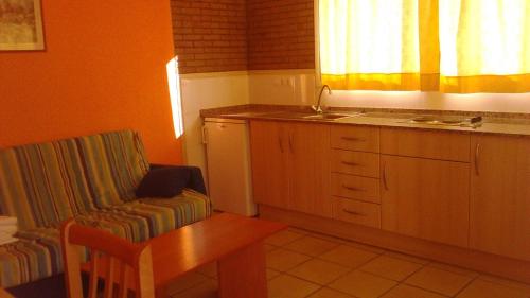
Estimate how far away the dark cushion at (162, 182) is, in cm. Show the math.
Edges: (140, 182), (188, 182)
Actual size: about 33.6 cm
Size in pixels = 188 - 140 = 48 px
Focal length: about 500 px
Depth = focal length * actual size / size in pixels = 500 * 33.6 / 48 = 350.0 cm
